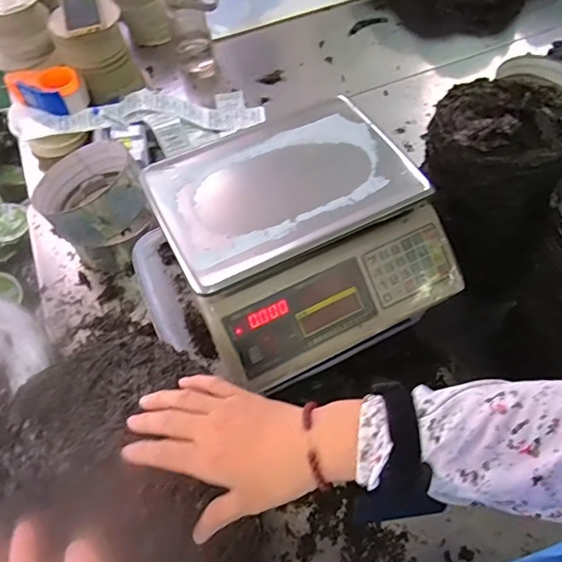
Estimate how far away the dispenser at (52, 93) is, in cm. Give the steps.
Opposite edges: (10, 97), (86, 86)
Real span ~ 16.6 cm
Span in pixels = sqrt((86 - 10)**2 + (97 - 86)**2) = 77 px
Focal length ~ 490 px
Distance from the camera = focal length * real span / span in pixels = 490 * 16.6 / 77 = 105.6 cm
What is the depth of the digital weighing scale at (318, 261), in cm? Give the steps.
Opposite edges: (144, 300), (433, 191)
Real span ~ 40.9 cm
Span in pixels = sqrt((433 - 144)**2 + (300 - 191)**2) = 309 px
Distance from the camera = focal length * real span / span in pixels = 490 * 40.9 / 309 = 64.9 cm
